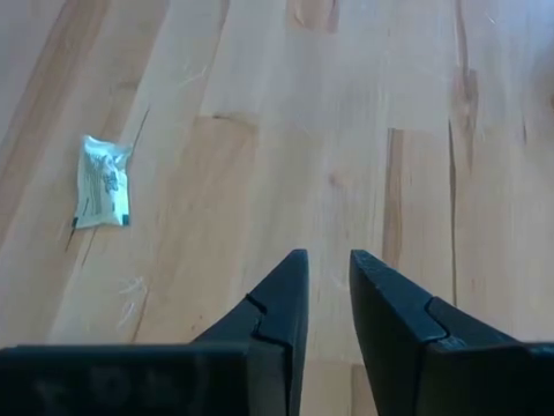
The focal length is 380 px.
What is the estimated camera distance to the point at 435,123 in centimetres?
25.8

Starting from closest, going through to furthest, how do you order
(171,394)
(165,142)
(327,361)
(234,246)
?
1. (171,394)
2. (327,361)
3. (234,246)
4. (165,142)

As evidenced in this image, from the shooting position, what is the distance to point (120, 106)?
0.261 metres

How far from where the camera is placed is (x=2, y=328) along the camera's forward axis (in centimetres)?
20.8

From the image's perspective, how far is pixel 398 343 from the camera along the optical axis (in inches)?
2.78

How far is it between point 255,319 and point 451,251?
0.194 m

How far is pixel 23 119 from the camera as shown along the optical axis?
256mm

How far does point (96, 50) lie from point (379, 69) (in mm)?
207

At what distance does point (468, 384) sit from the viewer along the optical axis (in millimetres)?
48

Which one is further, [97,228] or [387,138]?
[387,138]

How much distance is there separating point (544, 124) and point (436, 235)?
127mm

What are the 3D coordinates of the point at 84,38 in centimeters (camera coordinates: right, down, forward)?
(-14.1, -12.4, 28.3)

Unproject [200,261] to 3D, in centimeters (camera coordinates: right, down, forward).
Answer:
(-4.4, 3.1, 22.2)

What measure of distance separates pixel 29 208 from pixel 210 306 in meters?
0.126

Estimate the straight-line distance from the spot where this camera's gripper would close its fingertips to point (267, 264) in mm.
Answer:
116

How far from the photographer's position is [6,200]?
9.26 inches

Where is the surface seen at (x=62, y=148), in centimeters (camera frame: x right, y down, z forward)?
(-13.7, -3.8, 24.9)

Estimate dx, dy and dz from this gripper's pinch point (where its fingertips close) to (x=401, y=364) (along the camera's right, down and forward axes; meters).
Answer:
(0.006, 0.012, -0.038)

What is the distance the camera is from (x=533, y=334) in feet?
0.675

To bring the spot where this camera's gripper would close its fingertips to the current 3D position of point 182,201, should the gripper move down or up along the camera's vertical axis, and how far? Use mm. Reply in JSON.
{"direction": "up", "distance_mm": 22}

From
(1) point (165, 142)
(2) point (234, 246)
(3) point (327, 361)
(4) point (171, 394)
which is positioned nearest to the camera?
(4) point (171, 394)

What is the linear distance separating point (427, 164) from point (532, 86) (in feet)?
0.380

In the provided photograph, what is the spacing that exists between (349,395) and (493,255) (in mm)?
121

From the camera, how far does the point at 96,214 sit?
0.227m

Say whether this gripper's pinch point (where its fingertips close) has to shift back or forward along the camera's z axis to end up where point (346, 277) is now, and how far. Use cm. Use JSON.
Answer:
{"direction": "forward", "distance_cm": 11.0}

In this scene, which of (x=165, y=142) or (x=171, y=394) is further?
(x=165, y=142)
